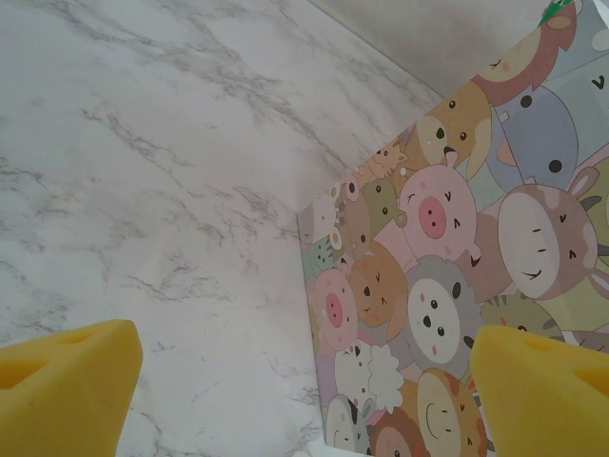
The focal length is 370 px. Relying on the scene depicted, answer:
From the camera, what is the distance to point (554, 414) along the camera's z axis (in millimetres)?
66

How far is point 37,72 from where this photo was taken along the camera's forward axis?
299 millimetres

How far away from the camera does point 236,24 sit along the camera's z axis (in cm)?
42.9

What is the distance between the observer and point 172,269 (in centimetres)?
29.7

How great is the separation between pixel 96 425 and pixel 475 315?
0.189m

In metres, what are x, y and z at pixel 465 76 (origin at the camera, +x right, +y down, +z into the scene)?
(0.265, -0.245, 0.597)

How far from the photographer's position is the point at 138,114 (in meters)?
0.329

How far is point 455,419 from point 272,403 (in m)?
0.146

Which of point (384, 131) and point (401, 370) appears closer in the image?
point (401, 370)

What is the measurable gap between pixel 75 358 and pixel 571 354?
0.099 meters

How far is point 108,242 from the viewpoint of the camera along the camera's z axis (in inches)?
11.05

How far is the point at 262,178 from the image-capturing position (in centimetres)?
37.1

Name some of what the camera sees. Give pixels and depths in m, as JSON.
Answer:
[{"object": "paper bag", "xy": [448, 287], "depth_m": 0.220}]

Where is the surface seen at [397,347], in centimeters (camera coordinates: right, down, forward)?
(6.5, 8.2, 25.4)

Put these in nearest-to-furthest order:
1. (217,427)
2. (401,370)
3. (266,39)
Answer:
1. (401,370)
2. (217,427)
3. (266,39)

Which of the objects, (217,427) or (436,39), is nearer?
(217,427)

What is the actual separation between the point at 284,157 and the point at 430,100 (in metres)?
0.316

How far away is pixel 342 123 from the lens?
0.459 metres
